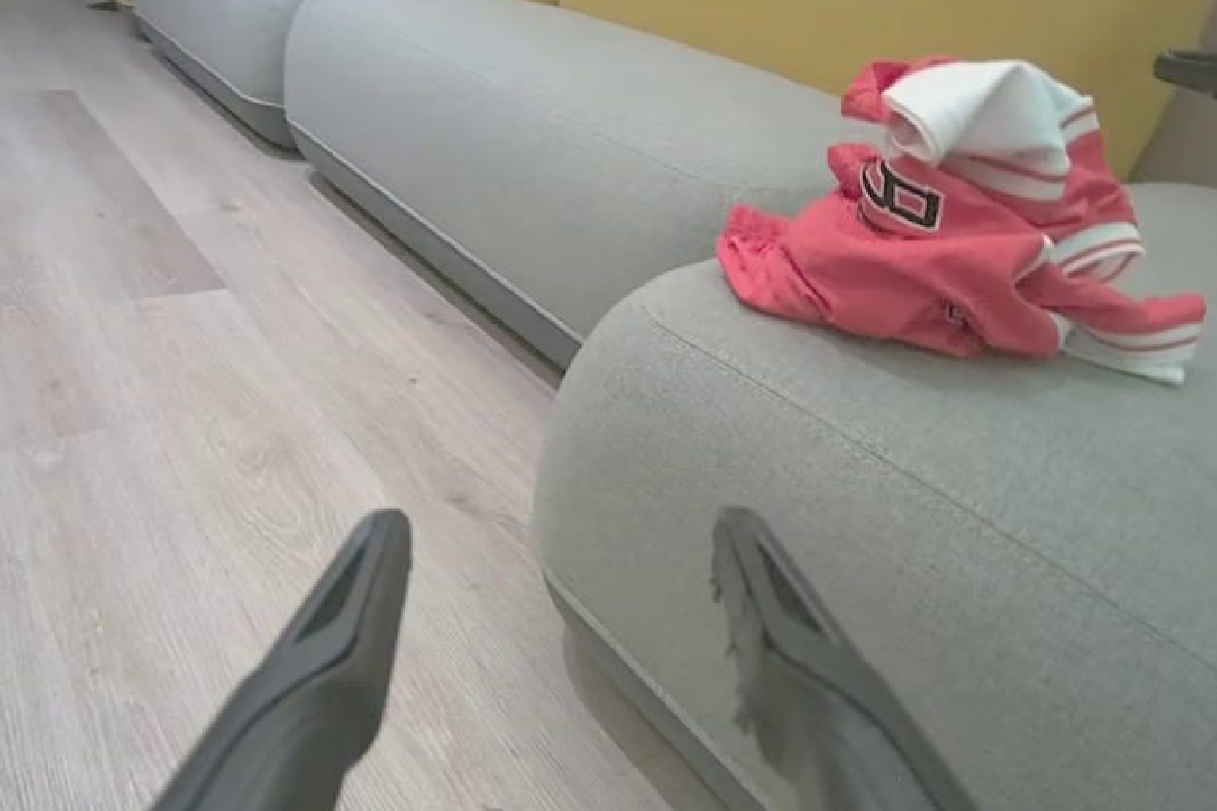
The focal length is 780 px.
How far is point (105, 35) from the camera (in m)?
2.416
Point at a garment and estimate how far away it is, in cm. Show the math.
Pixel: (914, 259)
Edges: (951, 354), (989, 63)
Span in the image = √((989 - 951)² + (354 - 63)²) = 293 px
True span ≈ 15.1 cm
Depth = focal length · true span / span in the image = 780 · 15.1 / 293 = 40.2 cm
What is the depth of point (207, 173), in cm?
155.3
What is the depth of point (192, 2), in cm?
184.2
